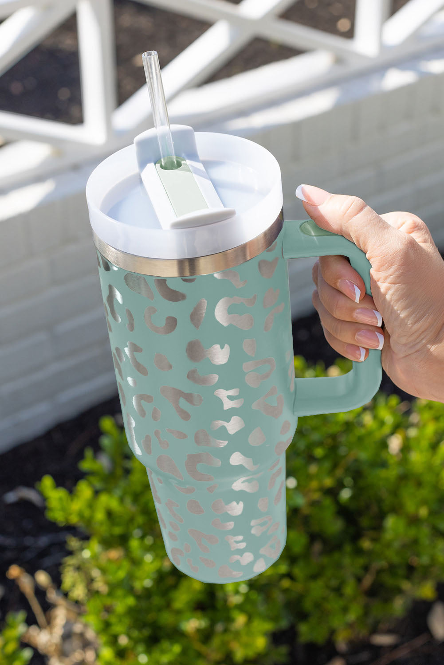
Between the stainless steel rim near <191, 263> and the handle grip near <359, 372>, the one closer to the camera is the stainless steel rim.
Of the tumbler near <210, 338> and the point at <393, 322>, the camera is farther from the point at <393, 322>.
The distance between the lens and the clear straw near <159, 110> is 54.9 cm.
In this image, the depth of the white plastic lid near <228, 178> is roughly 58.0 cm.
The distance from the camera to the point at <245, 158> is 58.8 cm.
The point at <280, 386> is at a depth of 60.6 cm.
Measured from the camera, the point at <188, 463> is 60.7 cm away.
